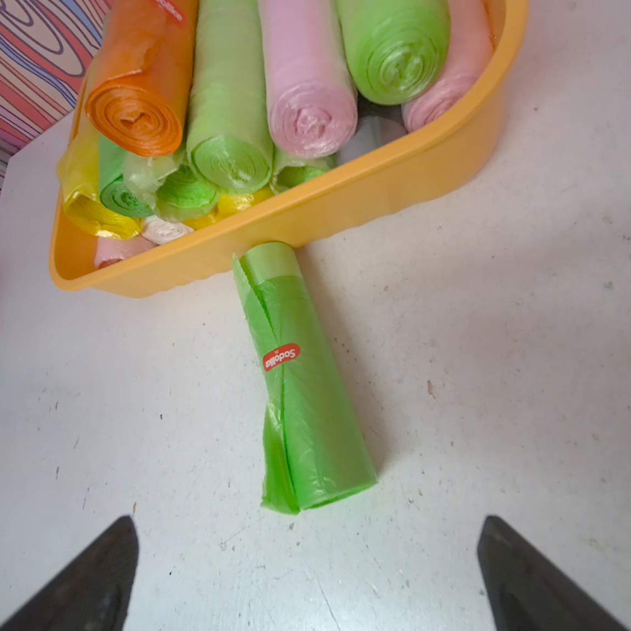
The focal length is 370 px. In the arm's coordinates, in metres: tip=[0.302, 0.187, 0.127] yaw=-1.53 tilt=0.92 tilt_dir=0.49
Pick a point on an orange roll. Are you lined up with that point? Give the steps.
Orange roll: pixel (140, 76)
Going straight down, the gripper lands at: (420, 502)
Offset right in the image ≈ -0.089 m
Offset up in the image ≈ 0.191 m
Image right, in the arm's axes = (cos(yaw), sin(yaw)) = (cos(-1.53), sin(-1.53)) = (0.041, -0.999)
Image up, in the arm's axes = (-sin(yaw), cos(yaw)) = (0.999, 0.041)
Move = offset right * image right + offset up * image up = -0.089 * (0.041, -0.999) + 0.191 * (0.999, 0.041) = (0.187, 0.097) m
New position = tip + move = (0.302, 0.187) + (0.187, 0.097) = (0.489, 0.284) m
Length of the move = sqrt(0.187^2 + 0.097^2) = 0.211 m
Lined up (within 0.02 m)? 0.211 >= 0.02, so no
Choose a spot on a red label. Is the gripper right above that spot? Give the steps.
Red label: pixel (286, 354)
Going straight down, the gripper lands at: (420, 502)
Offset right in the image ≈ -0.057 m
Offset up in the image ≈ 0.072 m
Image right, in the arm's axes = (cos(yaw), sin(yaw)) = (cos(-1.53), sin(-1.53)) = (0.041, -0.999)
Image up, in the arm's axes = (-sin(yaw), cos(yaw)) = (0.999, 0.041)
Move = offset right * image right + offset up * image up = -0.057 * (0.041, -0.999) + 0.072 * (0.999, 0.041) = (0.070, 0.060) m
New position = tip + move = (0.302, 0.187) + (0.070, 0.060) = (0.372, 0.247) m
Length of the move = sqrt(0.070^2 + 0.060^2) = 0.092 m
Lined up (within 0.02 m)? 0.092 >= 0.02, so no
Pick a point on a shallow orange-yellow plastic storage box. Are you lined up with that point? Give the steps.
Shallow orange-yellow plastic storage box: pixel (410, 171)
Going straight down, the gripper lands at: (420, 502)
Offset right in the image ≈ 0.024 m, ignoring height (the point only appears left of the landing spot because of the viewpoint)
Offset up in the image ≈ 0.141 m
Image right, in the arm's axes = (cos(yaw), sin(yaw)) = (cos(-1.53), sin(-1.53)) = (0.041, -0.999)
Image up, in the arm's axes = (-sin(yaw), cos(yaw)) = (0.999, 0.041)
Move = offset right * image right + offset up * image up = 0.024 * (0.041, -0.999) + 0.141 * (0.999, 0.041) = (0.142, -0.018) m
New position = tip + move = (0.302, 0.187) + (0.142, -0.018) = (0.444, 0.169) m
Length of the move = sqrt(0.142^2 + (-0.018)^2) = 0.143 m
Lined up (within 0.02 m)? 0.143 >= 0.02, so no
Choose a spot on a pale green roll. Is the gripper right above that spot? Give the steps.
Pale green roll: pixel (228, 140)
Going straight down, the gripper lands at: (420, 502)
Offset right in the image ≈ -0.063 m
Offset up in the image ≈ 0.173 m
Image right, in the arm's axes = (cos(yaw), sin(yaw)) = (cos(-1.53), sin(-1.53)) = (0.041, -0.999)
Image up, in the arm's axes = (-sin(yaw), cos(yaw)) = (0.999, 0.041)
Move = offset right * image right + offset up * image up = -0.063 * (0.041, -0.999) + 0.173 * (0.999, 0.041) = (0.170, 0.070) m
New position = tip + move = (0.302, 0.187) + (0.170, 0.070) = (0.472, 0.257) m
Length of the move = sqrt(0.170^2 + 0.070^2) = 0.184 m
Lined up (within 0.02 m)? 0.184 >= 0.02, so no
